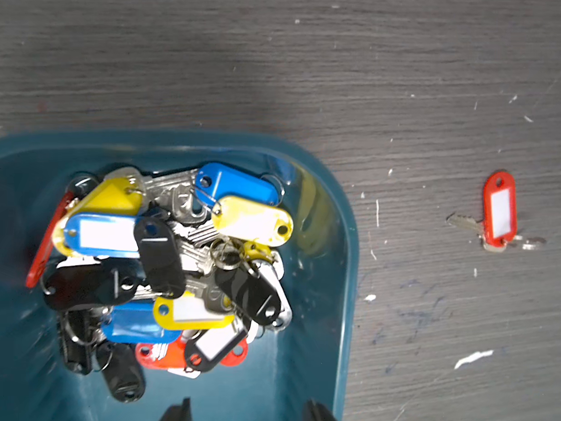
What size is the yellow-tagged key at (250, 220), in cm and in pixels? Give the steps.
True size ≈ 4.7 cm
Edge pixels: (212, 210), (292, 232)
Size in the image = √((292 - 212)² + (232 - 210)²) = 83 px
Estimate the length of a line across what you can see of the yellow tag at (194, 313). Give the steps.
True size ≈ 1.9 cm
Edge pixels: (194, 295), (194, 329)
Size in the image = 329 - 295 = 34 px
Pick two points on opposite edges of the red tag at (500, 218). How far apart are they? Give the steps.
True size ≈ 4.9 cm
Edge pixels: (500, 171), (500, 247)
Size in the image = 247 - 171 = 76 px
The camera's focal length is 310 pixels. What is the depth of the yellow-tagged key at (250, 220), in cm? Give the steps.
Depth = focal length × true size / size in the image = 310 × 4.7 / 83 = 17.6 cm
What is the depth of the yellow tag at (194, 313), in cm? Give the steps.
Depth = focal length × true size / size in the image = 310 × 1.9 / 34 = 17.3 cm
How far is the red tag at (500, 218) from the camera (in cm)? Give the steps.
Depth = focal length × true size / size in the image = 310 × 4.9 / 76 = 20.0 cm
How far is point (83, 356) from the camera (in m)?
0.176
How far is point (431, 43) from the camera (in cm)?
17.2
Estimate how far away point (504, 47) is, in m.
0.179
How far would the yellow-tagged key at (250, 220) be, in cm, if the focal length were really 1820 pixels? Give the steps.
Depth = focal length × true size / size in the image = 1820 × 4.7 / 83 = 103.1 cm
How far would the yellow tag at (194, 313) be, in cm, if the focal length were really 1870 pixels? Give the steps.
Depth = focal length × true size / size in the image = 1870 × 1.9 / 34 = 104.5 cm
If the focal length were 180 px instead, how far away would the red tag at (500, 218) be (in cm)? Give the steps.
Depth = focal length × true size / size in the image = 180 × 4.9 / 76 = 11.6 cm
